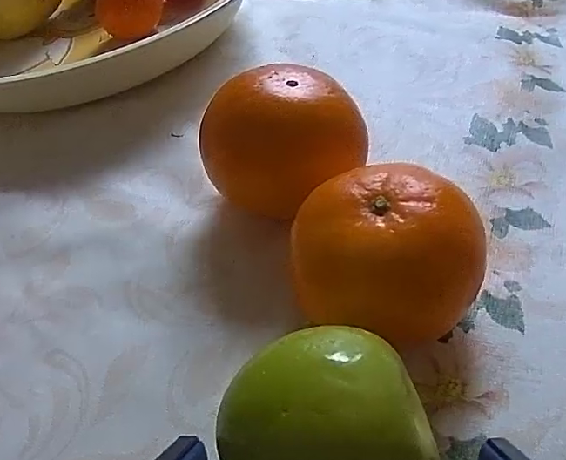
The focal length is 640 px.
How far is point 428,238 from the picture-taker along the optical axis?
16.5 cm

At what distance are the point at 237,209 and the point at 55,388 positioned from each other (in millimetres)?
92

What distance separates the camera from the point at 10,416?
184 millimetres

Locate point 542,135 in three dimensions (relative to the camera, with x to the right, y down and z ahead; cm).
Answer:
(10.8, -4.2, 25.7)

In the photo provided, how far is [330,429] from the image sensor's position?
114 mm

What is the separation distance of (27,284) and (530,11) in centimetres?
29.8

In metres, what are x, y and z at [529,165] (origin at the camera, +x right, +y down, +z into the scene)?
(0.097, -0.027, 0.244)

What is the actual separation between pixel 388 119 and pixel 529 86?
0.073 m

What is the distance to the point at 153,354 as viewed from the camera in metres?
0.196

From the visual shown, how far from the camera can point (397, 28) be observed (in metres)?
0.330

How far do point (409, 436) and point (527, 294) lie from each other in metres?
0.101

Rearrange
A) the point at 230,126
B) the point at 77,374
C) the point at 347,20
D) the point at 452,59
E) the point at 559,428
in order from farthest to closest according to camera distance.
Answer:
the point at 347,20 → the point at 452,59 → the point at 230,126 → the point at 77,374 → the point at 559,428

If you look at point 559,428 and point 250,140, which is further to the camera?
point 250,140

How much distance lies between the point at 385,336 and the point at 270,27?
0.725 feet

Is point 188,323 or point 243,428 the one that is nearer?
point 243,428

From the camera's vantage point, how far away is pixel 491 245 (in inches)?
8.53

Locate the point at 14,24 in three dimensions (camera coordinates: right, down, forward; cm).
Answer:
(-15.3, -11.8, 33.4)

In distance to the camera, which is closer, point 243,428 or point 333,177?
point 243,428

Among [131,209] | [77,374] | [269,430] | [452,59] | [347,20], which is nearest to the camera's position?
[269,430]

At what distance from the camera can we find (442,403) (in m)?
0.175

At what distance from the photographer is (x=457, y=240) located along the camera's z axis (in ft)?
0.548

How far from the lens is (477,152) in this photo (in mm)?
252

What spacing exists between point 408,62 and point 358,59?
0.024 metres
